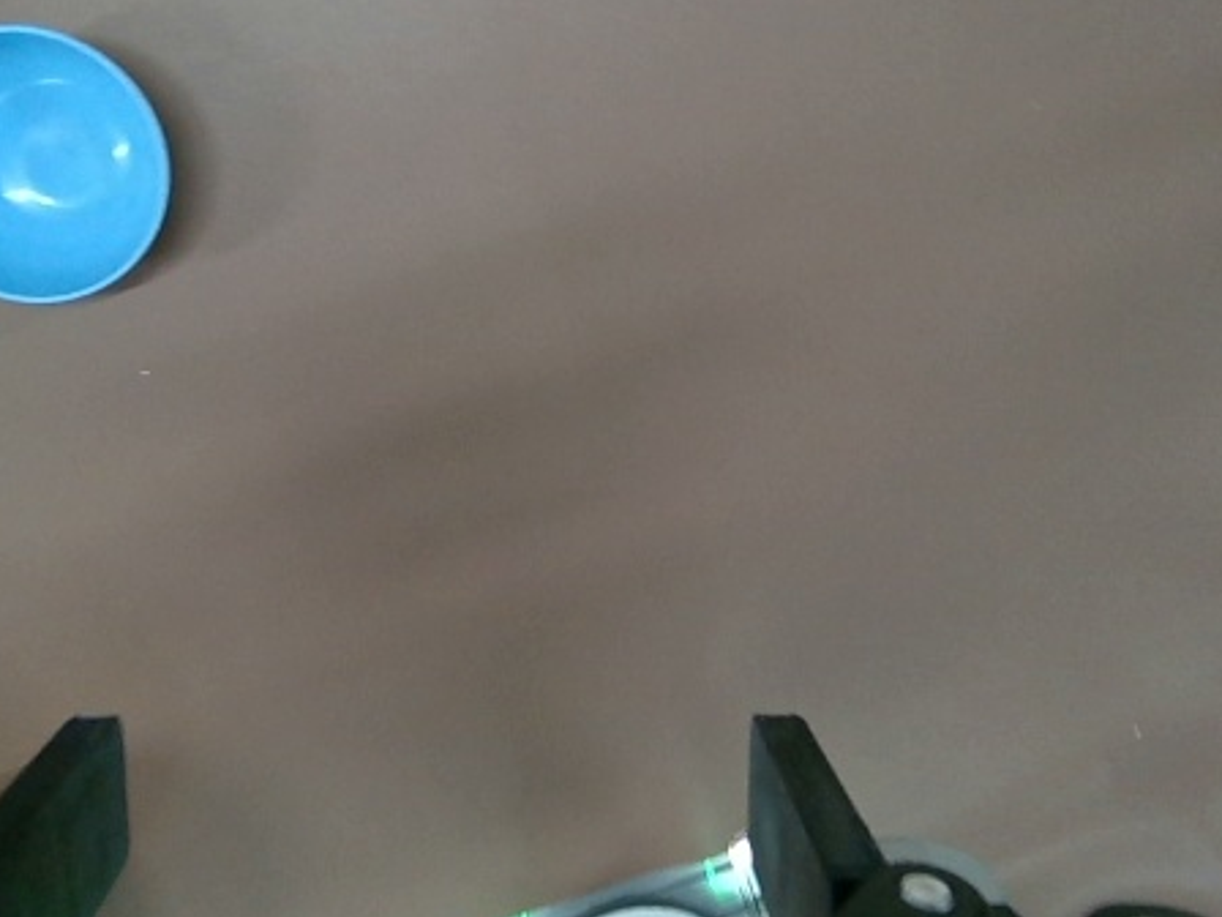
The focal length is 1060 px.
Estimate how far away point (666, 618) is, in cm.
66.0
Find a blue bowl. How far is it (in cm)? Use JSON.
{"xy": [23, 148], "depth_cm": 55.4}
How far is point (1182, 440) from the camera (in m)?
0.650
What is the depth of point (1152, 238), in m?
0.615
